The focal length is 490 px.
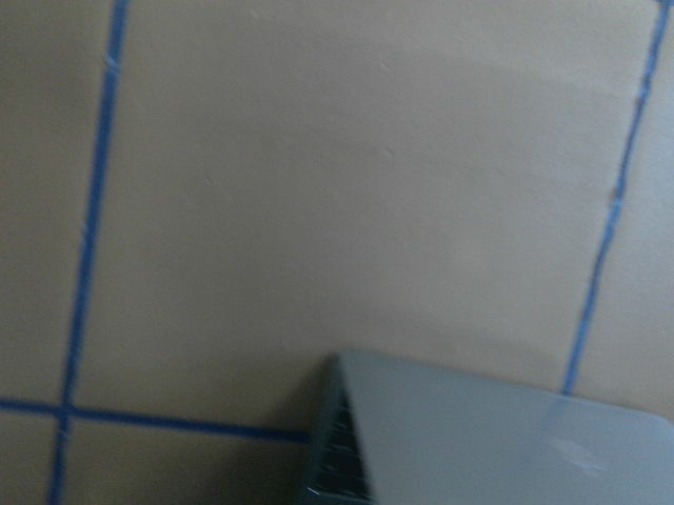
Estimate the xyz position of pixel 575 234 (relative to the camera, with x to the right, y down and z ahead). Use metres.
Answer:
(0.197, -0.018, 0.405)

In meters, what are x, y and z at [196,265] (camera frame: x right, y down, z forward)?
(-0.107, 0.008, 0.371)

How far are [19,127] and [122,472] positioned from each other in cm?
27.1

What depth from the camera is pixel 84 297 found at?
1.193 feet

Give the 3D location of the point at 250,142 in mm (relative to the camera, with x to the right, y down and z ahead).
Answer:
(-65, -84, 362)

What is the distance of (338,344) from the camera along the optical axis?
39.4cm

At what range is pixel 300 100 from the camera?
362 mm

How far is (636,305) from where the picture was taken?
0.421m

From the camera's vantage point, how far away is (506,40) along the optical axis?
374 millimetres

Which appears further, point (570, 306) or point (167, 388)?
point (570, 306)

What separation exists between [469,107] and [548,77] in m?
0.068

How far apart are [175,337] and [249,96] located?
0.623 feet

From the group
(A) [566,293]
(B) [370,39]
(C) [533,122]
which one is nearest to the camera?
(B) [370,39]

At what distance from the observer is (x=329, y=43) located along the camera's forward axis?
35.9 centimetres

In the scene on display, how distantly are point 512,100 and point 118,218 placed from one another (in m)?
0.312

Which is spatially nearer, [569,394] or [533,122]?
[533,122]

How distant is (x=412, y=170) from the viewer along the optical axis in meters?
0.380

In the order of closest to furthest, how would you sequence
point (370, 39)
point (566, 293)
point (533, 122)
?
point (370, 39), point (533, 122), point (566, 293)

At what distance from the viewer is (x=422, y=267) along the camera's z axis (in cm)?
39.3

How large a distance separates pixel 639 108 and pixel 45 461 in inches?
21.57

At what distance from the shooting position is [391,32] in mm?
363

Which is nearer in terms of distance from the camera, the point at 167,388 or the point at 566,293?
the point at 167,388

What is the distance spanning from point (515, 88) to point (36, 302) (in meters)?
0.396
